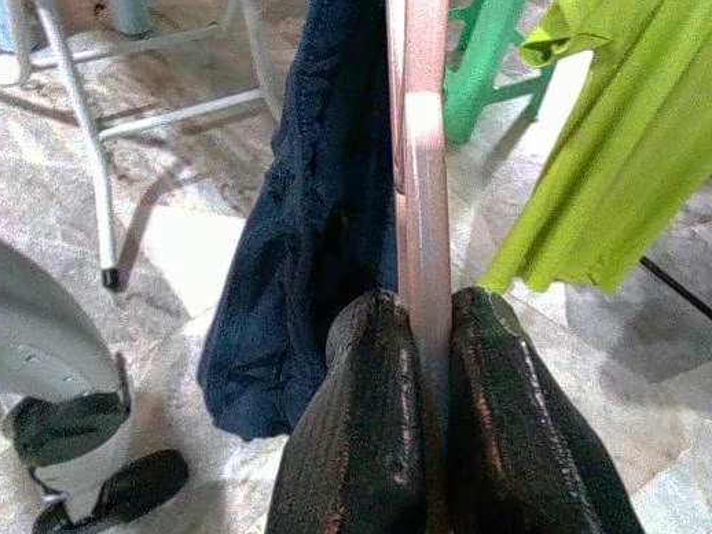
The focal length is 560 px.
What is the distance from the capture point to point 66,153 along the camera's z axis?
109.0 centimetres

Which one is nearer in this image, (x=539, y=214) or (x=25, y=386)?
(x=25, y=386)

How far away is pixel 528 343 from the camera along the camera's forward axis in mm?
73

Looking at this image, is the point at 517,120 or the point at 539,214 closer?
the point at 539,214

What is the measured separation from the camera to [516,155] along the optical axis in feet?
4.343

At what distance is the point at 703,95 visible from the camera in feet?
2.101

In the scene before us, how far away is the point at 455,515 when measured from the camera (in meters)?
0.068

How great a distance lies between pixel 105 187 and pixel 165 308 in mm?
229

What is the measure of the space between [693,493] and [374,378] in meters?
1.037

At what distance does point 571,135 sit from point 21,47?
91.4 centimetres

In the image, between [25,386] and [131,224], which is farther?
[131,224]

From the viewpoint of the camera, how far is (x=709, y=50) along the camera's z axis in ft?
1.939

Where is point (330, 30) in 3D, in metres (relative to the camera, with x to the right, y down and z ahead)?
(-0.006, -0.061, 0.146)

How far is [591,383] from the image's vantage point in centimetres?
96.0

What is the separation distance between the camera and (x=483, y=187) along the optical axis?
4.041 ft

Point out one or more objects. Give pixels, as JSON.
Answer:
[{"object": "hanger", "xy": [424, 159]}]

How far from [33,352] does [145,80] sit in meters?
1.037

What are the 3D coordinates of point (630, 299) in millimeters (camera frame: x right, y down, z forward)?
(559, 67, 1103)
